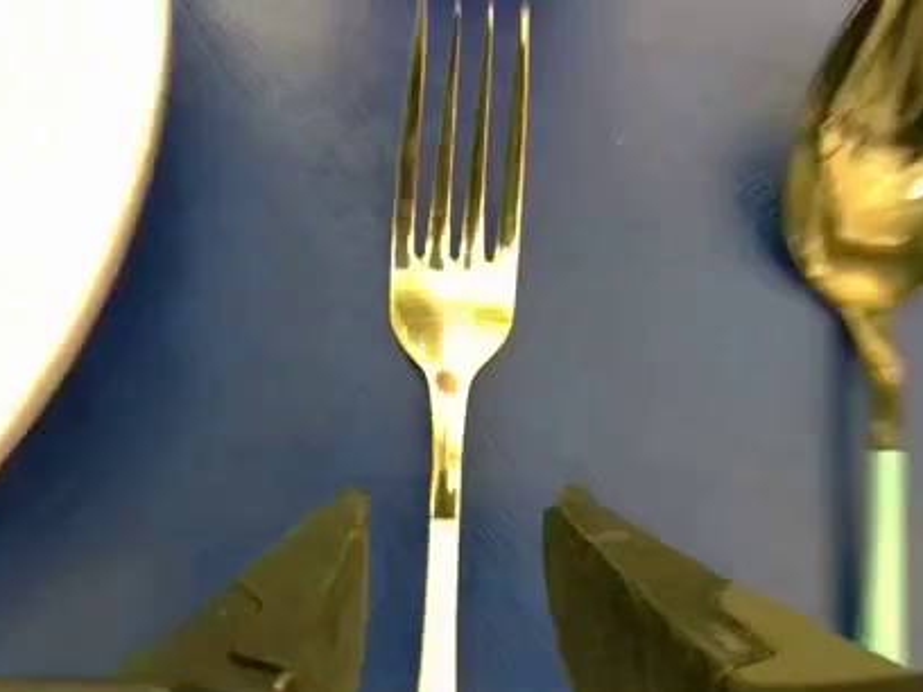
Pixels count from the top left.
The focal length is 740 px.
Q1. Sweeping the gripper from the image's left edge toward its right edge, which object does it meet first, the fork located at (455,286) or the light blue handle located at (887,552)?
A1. the fork

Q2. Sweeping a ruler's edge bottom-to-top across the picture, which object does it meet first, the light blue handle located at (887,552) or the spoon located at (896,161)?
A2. the light blue handle

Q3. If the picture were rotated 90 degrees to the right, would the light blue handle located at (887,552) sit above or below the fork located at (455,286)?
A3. below

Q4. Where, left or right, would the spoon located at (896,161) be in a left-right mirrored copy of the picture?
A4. left

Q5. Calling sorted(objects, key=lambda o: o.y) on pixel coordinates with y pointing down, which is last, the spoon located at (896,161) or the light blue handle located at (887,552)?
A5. the light blue handle

